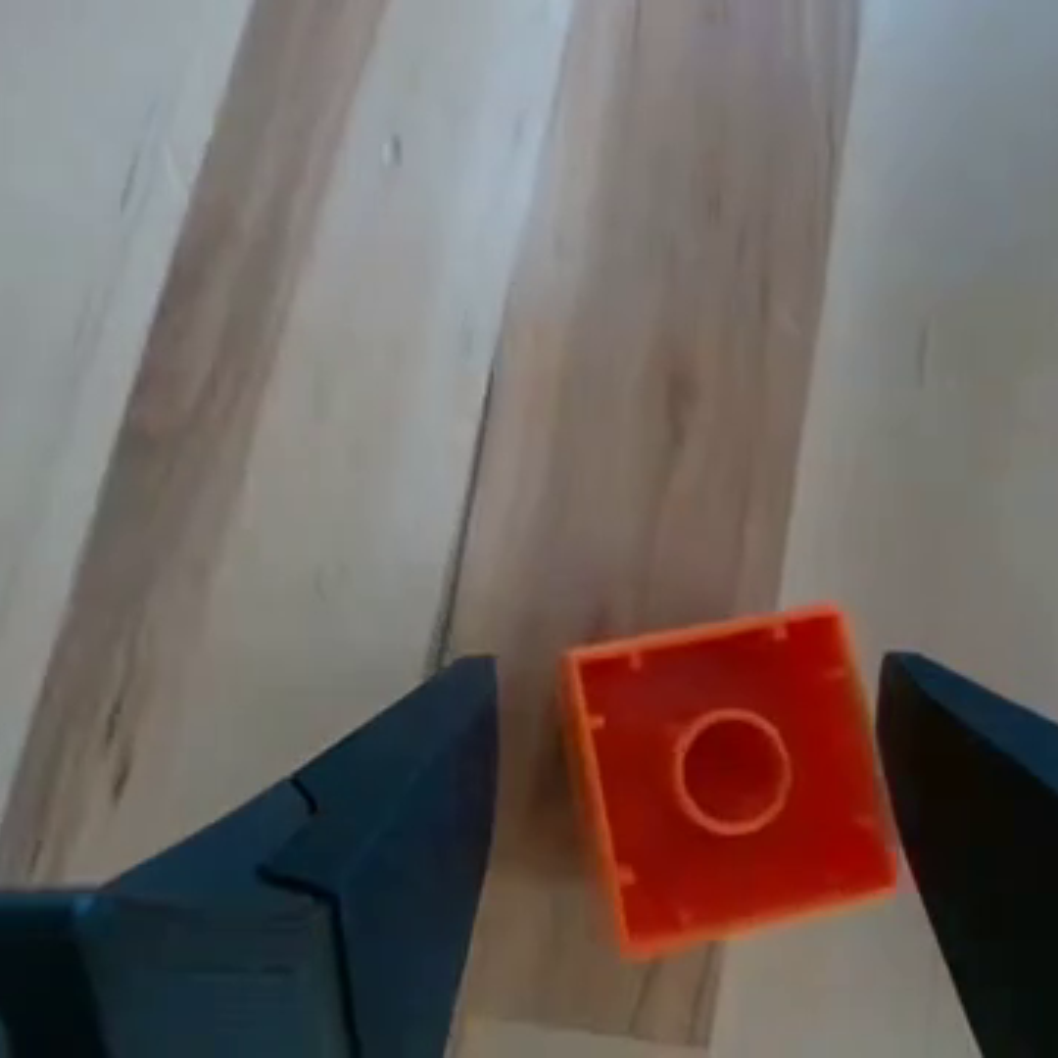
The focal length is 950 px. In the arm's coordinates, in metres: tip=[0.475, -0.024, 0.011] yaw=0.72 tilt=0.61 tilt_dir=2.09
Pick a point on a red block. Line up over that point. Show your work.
Red block: pixel (724, 777)
Where the gripper would land: (700, 695)
Offset right in the image ≈ 0.002 m
Offset up in the image ≈ -0.010 m
Image right, in the arm's axes = (cos(yaw), sin(yaw)) = (cos(0.72), sin(0.72)) = (0.752, 0.659)
Image up, in the arm's axes = (-sin(yaw), cos(yaw)) = (-0.659, 0.752)
Move = offset right * image right + offset up * image up = 0.002 * (0.752, 0.659) + (-0.010) * (-0.659, 0.752) = (0.008, -0.006) m
New position = tip + move = (0.475, -0.024) + (0.008, -0.006) = (0.483, -0.030) m
Length of the move = sqrt(0.008^2 + (-0.006)^2) = 0.010 m
Already lined up (within 0.02 m)? 0.010 < 0.02, so yes
